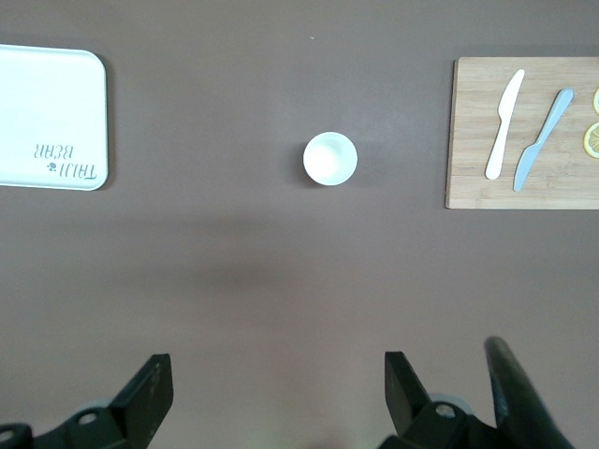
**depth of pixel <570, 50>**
57.0 cm

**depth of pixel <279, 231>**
61.8 cm

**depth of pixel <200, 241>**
62.2 cm

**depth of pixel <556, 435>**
9.1 cm

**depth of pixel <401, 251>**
62.3 cm

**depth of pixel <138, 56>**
57.5 cm

